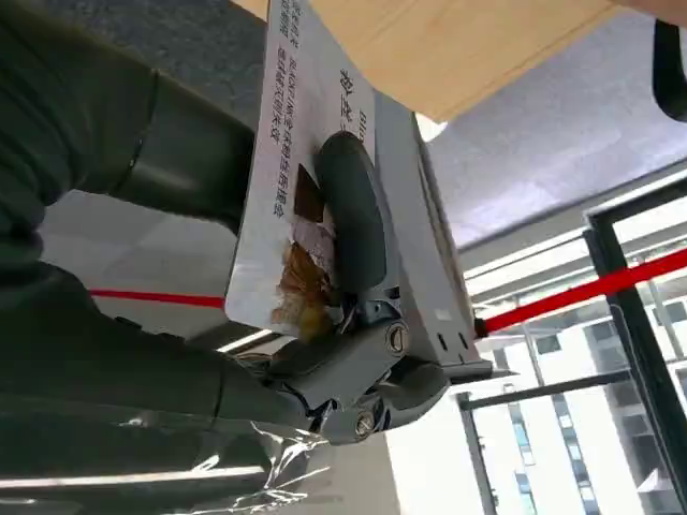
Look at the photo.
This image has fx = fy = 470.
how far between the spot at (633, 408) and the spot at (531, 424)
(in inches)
28.3 inches
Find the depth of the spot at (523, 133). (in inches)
86.3 inches
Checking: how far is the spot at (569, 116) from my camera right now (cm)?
212.4 centimeters
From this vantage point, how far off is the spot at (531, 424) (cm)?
337.0 centimeters
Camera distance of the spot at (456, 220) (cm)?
305.0 centimeters
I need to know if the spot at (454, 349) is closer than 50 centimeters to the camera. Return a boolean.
False
